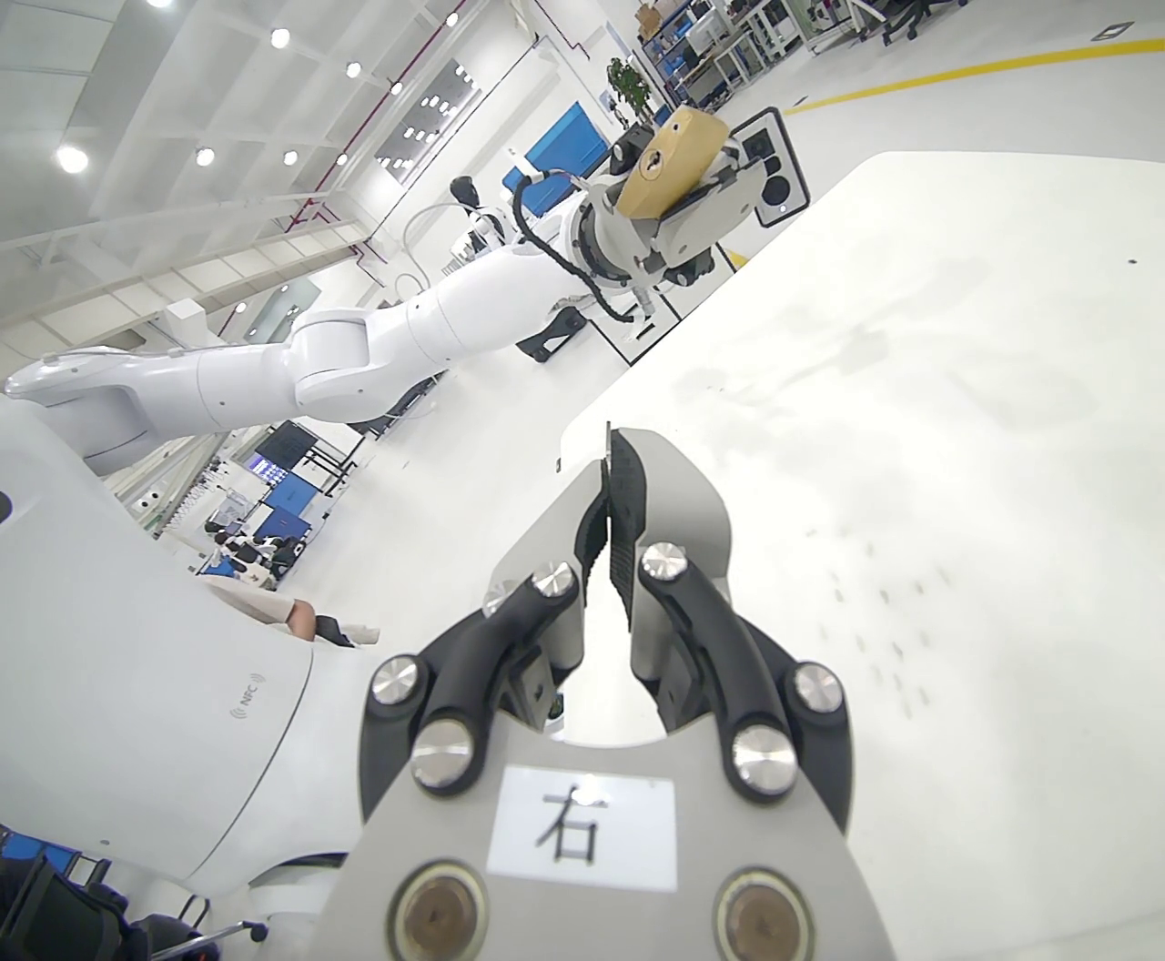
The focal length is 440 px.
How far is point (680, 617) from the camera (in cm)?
7.7
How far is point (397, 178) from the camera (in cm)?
517.0
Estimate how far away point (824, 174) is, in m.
2.060
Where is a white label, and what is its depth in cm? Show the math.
Position in the image: (560, 825)
Edge pixels: (495, 820), (675, 837)
Size in the image = √((675 − 495)² + (837 − 820)²) = 181 px
Real size ≈ 2.2 cm
Distance = focal length × real size ÷ size in the image = 440 × 2.2 ÷ 181 = 5.3 cm
